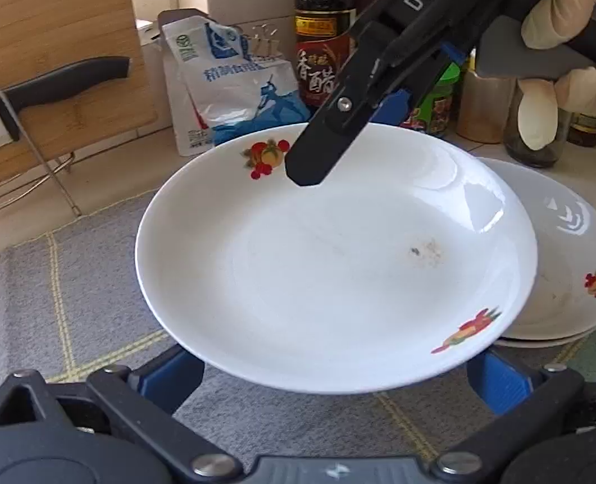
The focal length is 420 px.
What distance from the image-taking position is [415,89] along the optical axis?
22.5 cm

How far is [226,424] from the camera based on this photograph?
0.647 ft

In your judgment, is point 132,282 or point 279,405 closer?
point 279,405

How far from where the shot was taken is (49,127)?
0.32 meters

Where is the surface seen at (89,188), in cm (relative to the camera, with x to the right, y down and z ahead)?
(-21.2, -5.3, 38.3)

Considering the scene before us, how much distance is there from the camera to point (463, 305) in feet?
0.51

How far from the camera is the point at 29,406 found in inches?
3.12

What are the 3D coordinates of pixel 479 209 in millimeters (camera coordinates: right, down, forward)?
(85, -15, 183)

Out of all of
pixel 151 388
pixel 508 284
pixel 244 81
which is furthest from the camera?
pixel 244 81

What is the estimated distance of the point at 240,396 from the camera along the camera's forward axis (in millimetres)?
210

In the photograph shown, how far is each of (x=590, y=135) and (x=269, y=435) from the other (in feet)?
1.62

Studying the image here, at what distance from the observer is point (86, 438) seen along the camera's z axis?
63mm

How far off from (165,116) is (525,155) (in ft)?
1.34

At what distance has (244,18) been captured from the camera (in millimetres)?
462

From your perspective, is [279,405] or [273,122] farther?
[273,122]

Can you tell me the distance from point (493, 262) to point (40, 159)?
0.36 metres

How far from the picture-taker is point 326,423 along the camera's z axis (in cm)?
19.6

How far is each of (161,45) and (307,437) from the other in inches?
15.74

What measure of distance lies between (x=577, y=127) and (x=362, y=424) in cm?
44.6

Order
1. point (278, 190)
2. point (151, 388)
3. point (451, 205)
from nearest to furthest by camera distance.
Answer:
point (151, 388) < point (451, 205) < point (278, 190)

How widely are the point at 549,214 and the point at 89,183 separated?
16.81 inches

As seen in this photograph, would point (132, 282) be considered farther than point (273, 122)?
No

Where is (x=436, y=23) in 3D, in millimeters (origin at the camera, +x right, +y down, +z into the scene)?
(46, -76, 124)
